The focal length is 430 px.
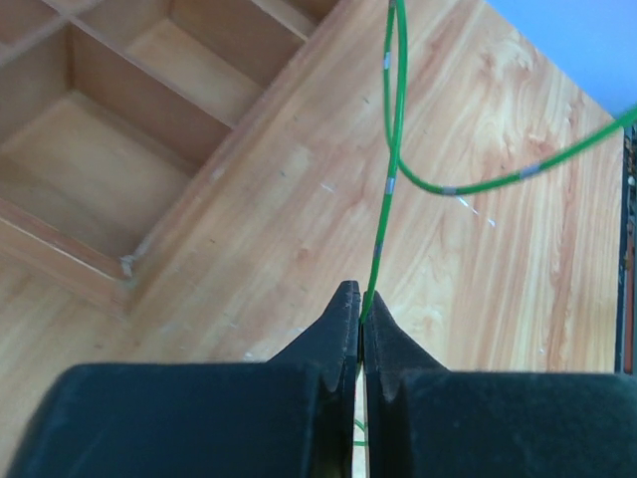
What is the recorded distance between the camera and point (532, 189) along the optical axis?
0.367m

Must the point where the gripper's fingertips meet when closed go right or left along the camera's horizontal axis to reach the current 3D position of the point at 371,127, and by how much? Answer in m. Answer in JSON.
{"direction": "right", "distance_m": 0.024}

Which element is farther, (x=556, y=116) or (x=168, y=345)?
(x=556, y=116)

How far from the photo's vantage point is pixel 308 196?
0.268 m

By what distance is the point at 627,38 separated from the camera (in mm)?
493

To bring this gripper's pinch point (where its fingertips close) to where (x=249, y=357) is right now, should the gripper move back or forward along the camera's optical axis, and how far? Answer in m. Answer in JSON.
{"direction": "forward", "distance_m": 0.068}

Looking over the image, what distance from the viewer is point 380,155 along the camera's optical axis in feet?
1.006

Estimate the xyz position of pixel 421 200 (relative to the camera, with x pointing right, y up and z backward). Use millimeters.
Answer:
(75, 28, -306)

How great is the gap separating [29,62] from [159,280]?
105 millimetres

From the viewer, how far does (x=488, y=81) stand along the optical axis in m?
0.409

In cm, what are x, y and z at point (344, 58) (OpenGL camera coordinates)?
(2.1, 14.0, -33.3)

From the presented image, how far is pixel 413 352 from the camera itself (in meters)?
0.088

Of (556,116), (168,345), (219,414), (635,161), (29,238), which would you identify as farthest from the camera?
(635,161)

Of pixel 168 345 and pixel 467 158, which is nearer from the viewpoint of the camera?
pixel 168 345

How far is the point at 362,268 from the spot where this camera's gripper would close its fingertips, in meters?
0.115

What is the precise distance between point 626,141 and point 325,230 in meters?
0.471

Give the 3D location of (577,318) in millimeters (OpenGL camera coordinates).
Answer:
(208, -64, -324)

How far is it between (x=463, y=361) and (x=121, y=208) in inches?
8.38

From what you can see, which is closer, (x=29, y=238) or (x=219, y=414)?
(x=219, y=414)

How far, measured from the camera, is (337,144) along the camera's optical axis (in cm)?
29.5

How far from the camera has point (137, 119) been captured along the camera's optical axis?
0.748 ft

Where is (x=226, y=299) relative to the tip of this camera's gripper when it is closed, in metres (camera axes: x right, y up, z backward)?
(-0.061, -0.010, -0.074)

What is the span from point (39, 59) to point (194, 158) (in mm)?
75

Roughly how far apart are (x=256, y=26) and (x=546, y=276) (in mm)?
278

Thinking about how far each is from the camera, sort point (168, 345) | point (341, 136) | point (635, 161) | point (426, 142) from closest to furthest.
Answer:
point (168, 345) < point (341, 136) < point (426, 142) < point (635, 161)

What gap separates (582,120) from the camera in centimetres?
46.1

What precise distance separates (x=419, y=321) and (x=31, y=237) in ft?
0.654
